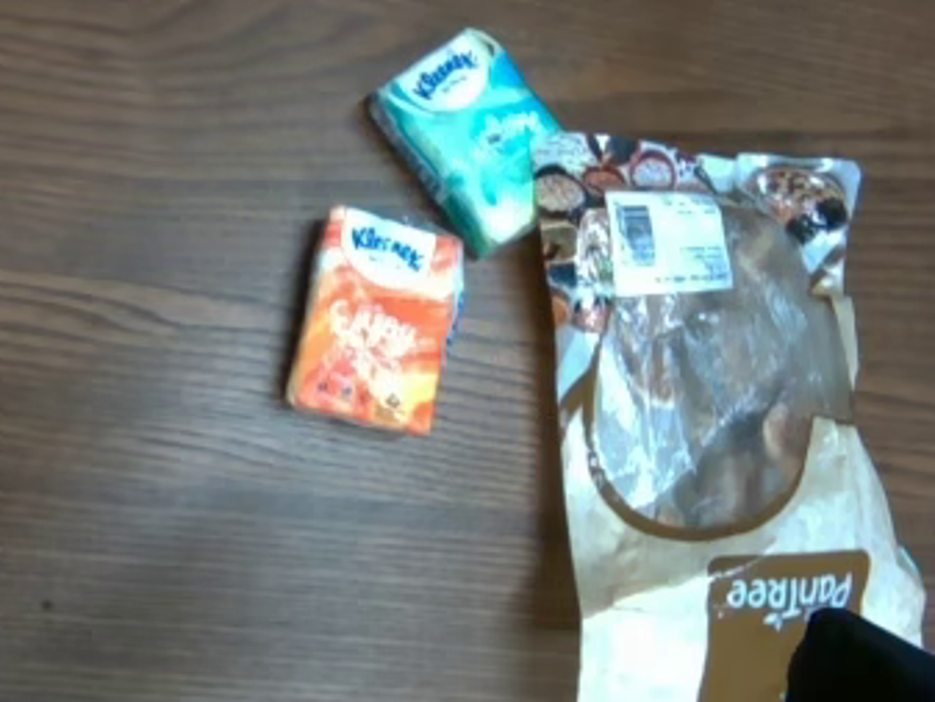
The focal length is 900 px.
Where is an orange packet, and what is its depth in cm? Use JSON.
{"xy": [387, 292], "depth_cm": 31.9}
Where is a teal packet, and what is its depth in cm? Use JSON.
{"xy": [464, 120], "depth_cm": 33.8}
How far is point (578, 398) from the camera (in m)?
0.34
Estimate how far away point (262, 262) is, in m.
0.34
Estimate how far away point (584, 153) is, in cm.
34.7
